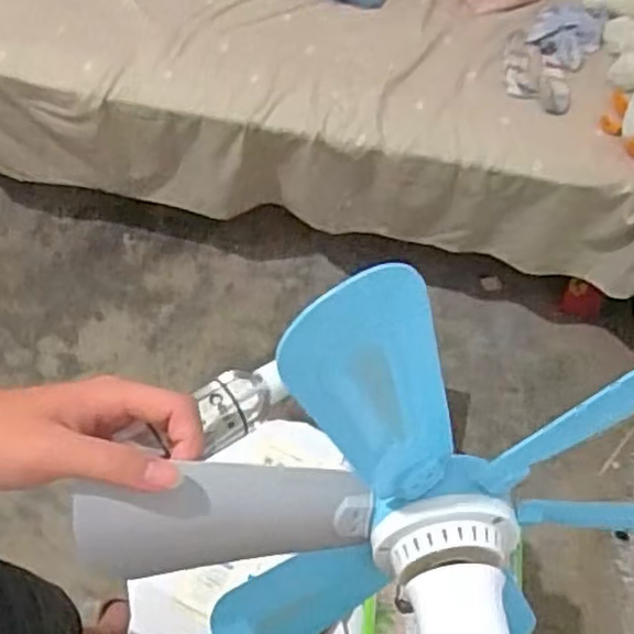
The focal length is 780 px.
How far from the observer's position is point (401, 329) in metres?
0.335

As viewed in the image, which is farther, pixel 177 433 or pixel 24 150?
pixel 24 150

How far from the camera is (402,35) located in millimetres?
1380

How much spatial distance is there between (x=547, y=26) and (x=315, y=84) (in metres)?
0.396

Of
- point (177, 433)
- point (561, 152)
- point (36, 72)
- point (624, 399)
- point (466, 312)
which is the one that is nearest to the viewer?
point (624, 399)

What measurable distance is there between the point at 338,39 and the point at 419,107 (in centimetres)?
18.9

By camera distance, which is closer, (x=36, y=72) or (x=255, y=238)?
(x=36, y=72)

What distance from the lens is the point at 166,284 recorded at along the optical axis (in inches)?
67.95

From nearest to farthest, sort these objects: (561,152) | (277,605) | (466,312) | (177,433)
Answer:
(177,433)
(277,605)
(561,152)
(466,312)

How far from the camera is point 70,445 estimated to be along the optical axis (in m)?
0.384

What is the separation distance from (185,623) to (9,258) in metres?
1.080

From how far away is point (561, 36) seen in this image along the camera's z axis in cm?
132.9

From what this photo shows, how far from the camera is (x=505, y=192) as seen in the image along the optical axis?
1309 millimetres

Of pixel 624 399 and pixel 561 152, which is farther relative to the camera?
pixel 561 152

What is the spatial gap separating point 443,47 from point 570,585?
96.9 centimetres

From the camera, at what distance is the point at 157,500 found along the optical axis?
403 millimetres

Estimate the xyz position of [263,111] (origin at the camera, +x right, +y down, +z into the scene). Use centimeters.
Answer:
(-8.6, -33.4, 134.7)

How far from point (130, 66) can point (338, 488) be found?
1.134 metres

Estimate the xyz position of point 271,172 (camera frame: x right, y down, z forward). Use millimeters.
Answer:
(-79, -250, 1427)

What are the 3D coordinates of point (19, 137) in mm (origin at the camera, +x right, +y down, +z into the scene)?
(-538, -319, 1492)

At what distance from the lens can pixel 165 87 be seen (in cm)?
137.0

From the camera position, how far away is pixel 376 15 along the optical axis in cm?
140.4

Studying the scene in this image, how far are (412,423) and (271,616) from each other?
22.2 cm
